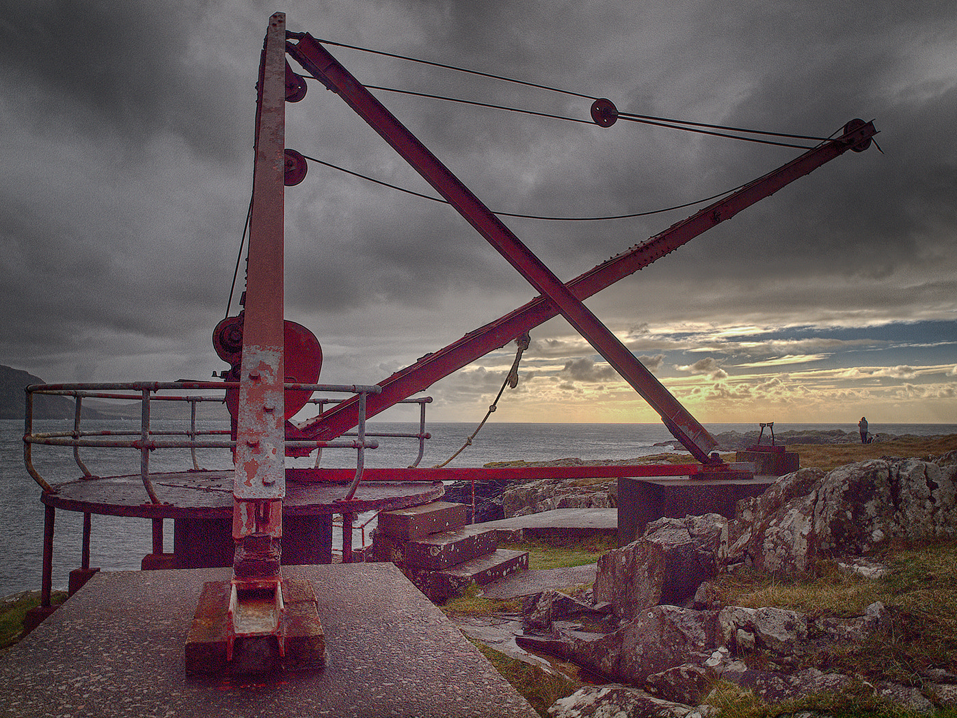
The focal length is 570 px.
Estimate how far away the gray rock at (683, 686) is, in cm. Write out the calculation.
Opposite edges: (647, 677), (709, 691)
Actual size: about 33.8 cm
Size in the image = sqrt((709 - 647)^2 + (691 - 677)^2) = 64 px
Depth = focal length * actual size / size in the image = 570 * 33.8 / 64 = 301.0 cm
